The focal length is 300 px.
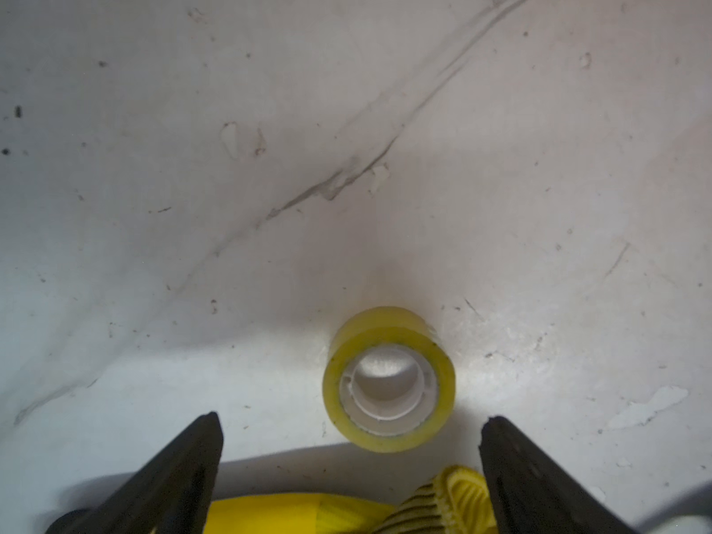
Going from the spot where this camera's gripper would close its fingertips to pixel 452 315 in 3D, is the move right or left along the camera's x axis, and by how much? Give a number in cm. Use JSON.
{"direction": "right", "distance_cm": 3.9}

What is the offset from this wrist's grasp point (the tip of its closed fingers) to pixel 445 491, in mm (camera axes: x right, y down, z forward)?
(30, 21, 5)

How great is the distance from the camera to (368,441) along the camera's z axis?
0.115m

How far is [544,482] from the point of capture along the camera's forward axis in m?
0.071

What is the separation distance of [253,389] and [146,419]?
0.053 metres

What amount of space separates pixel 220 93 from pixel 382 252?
0.258ft

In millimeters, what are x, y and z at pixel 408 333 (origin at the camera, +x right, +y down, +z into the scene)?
(18, 21, 104)

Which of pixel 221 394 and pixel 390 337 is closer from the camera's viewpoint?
pixel 390 337

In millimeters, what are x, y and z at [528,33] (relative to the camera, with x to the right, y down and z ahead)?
(57, -72, 98)

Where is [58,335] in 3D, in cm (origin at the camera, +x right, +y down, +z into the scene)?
(-12.9, 2.8, 12.9)

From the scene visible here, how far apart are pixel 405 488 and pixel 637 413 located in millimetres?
104

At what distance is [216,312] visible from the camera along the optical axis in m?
0.124

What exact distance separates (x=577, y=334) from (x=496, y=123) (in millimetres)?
84

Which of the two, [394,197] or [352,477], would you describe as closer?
[394,197]

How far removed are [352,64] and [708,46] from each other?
11.6cm

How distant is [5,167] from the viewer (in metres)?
0.114

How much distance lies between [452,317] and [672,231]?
84mm

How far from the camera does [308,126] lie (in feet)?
0.351

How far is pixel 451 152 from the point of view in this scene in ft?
0.352

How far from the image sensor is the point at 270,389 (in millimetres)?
131

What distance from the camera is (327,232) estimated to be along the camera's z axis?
0.378ft

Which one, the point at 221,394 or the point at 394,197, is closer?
the point at 394,197

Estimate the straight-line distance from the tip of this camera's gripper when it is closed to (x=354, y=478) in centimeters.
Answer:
6.1

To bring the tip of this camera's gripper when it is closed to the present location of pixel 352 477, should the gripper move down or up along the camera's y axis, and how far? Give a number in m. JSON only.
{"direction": "down", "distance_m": 0.041}

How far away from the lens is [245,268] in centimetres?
12.0
